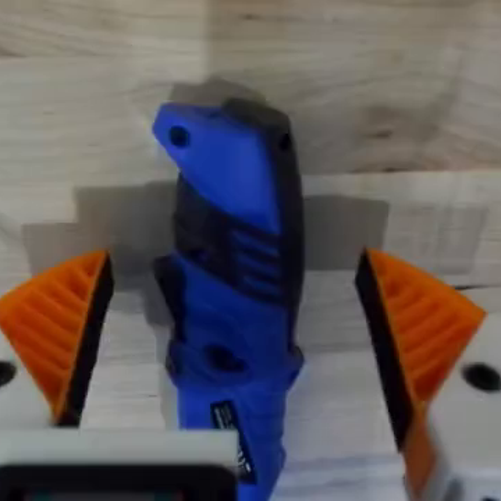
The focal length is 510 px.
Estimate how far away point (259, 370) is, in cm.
19.2
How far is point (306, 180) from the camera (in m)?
0.198
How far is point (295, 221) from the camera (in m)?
0.174
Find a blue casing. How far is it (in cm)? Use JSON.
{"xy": [228, 277], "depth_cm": 17.3}
